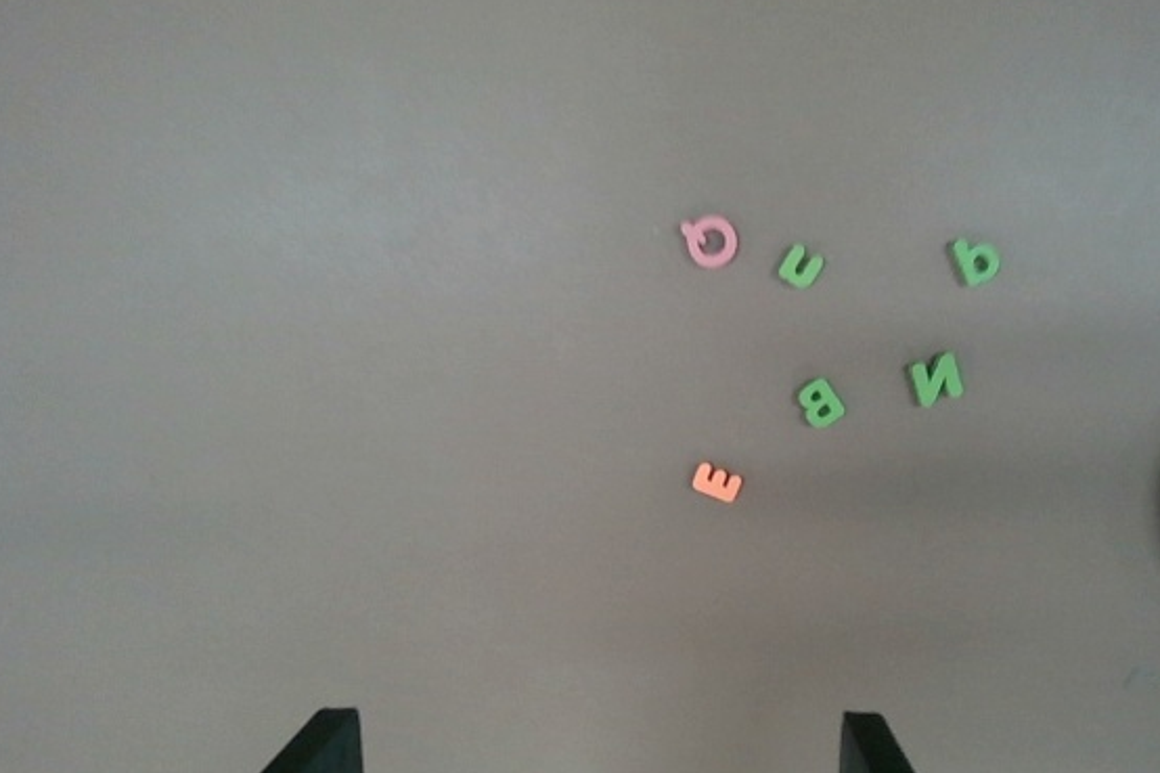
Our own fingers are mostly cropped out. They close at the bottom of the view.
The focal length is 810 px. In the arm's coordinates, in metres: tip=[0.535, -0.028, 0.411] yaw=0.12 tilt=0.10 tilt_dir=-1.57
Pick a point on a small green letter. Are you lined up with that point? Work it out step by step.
Small green letter: at (819, 401)
Where the gripper would land: (644, 427)
Offset right in the image ≈ 0.122 m
Offset up in the image ≈ 0.018 m
Image right, in the arm's axes = (cos(yaw), sin(yaw)) = (cos(0.12), sin(0.12)) = (0.993, 0.120)
Image up, in the arm's axes = (-sin(yaw), cos(yaw)) = (-0.120, 0.993)
Move = offset right × image right + offset up × image up = 0.122 × (0.993, 0.120) + 0.018 × (-0.120, 0.993) = (0.119, 0.033) m
Goal = tip + move = (0.535, -0.028) + (0.119, 0.033) = (0.654, 0.005) m
Length of the move = √(0.119² + 0.033²) = 0.123 m
Lined up (within 0.02 m)? 0.123 ≥ 0.02, so no
